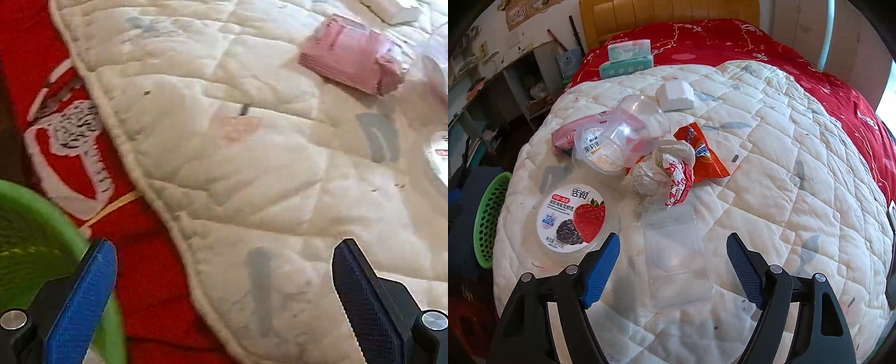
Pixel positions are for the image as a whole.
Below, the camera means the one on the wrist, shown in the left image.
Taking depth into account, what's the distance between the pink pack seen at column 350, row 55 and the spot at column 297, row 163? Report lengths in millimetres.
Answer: Roughly 97 mm
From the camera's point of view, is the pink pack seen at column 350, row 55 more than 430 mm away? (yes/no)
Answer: No
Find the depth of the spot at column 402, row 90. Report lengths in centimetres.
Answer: Roughly 28.5 cm
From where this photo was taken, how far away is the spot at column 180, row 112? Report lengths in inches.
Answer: Roughly 9.4 in
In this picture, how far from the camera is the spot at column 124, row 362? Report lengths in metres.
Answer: Roughly 0.232 m
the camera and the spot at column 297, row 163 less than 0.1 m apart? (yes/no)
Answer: No
